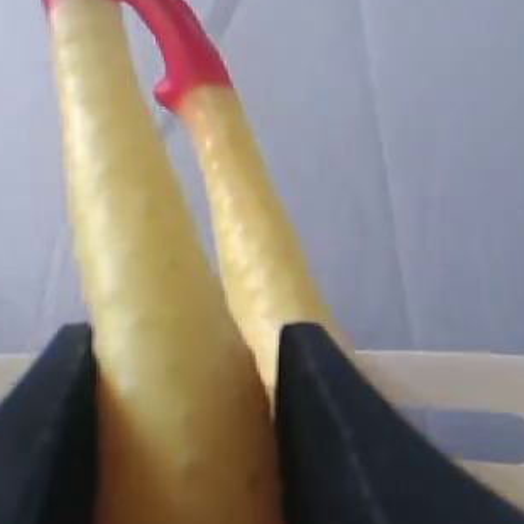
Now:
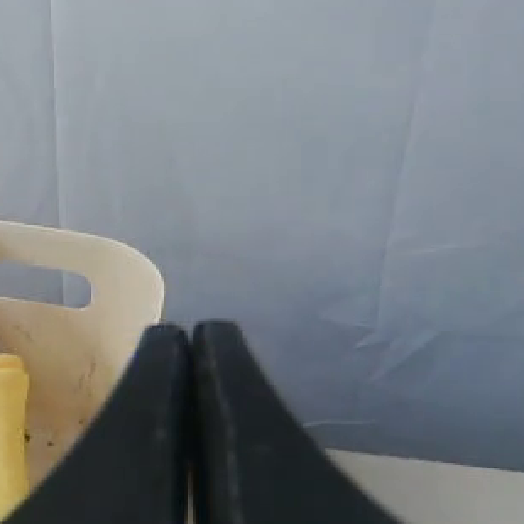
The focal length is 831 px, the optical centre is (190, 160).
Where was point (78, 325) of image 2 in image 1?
out of view
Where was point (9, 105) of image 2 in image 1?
[333, 196]
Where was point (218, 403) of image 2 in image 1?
on the gripper
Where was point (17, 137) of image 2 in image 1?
[348, 233]
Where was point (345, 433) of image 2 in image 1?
out of view
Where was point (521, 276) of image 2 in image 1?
out of view
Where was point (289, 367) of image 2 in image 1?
out of view
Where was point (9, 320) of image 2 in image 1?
hidden
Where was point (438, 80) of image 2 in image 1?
out of view
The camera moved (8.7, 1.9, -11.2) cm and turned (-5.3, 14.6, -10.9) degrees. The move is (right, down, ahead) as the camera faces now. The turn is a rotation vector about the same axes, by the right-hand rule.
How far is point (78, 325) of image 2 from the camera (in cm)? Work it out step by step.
In image 1: out of view, so can't triangulate
Estimated depth ≈ 49.4 cm
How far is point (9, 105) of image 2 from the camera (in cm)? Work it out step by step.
In image 1: (333, 196)
Lens distortion: small
Corrected for the turn = (333, 196) rotated by (5.3, -14.6, 10.9) degrees = (119, 125)
Shift in x = 119 - 9 = 110 px
Pixels from centre = 119 - 190 = -71 px
Depth = (focal length × move right - pixels from centre × move ahead) / shift = (831 × 8.7 - (-71) × (-11.2)) / 110 = (7229.7 - 795.2) / 110 = 6434.5 / 110 = 58.5 cm
